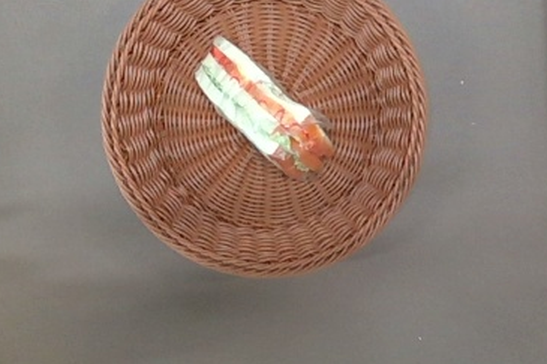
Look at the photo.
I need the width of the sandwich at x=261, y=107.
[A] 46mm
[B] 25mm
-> [A]
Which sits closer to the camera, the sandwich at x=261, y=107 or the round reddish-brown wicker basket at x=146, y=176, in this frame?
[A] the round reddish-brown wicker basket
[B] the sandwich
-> [B]
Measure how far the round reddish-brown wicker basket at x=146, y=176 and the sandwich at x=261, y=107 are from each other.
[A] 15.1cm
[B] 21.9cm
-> [A]
